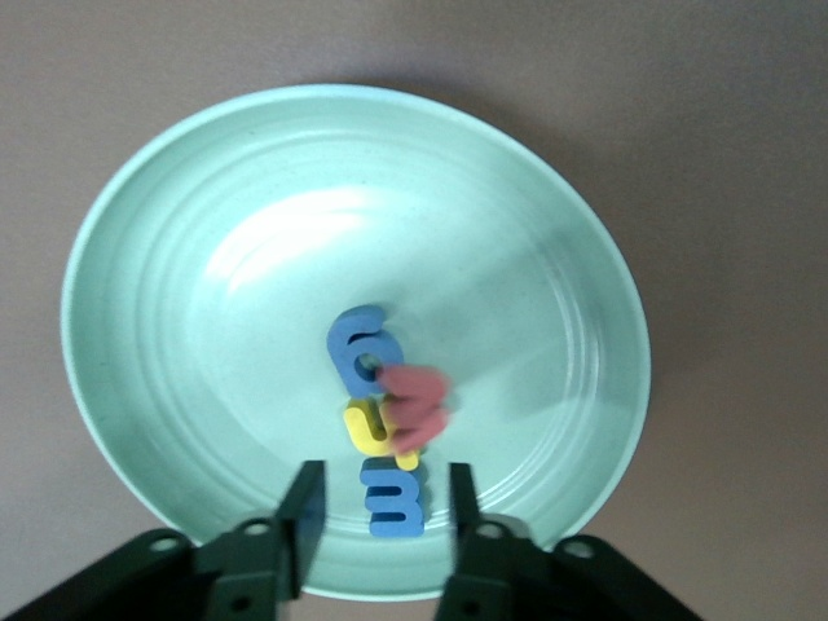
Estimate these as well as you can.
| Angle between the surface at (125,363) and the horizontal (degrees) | 47 |
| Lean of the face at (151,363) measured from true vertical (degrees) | 65 |
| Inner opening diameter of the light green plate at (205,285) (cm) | 19 |
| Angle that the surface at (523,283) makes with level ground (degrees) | 11 |
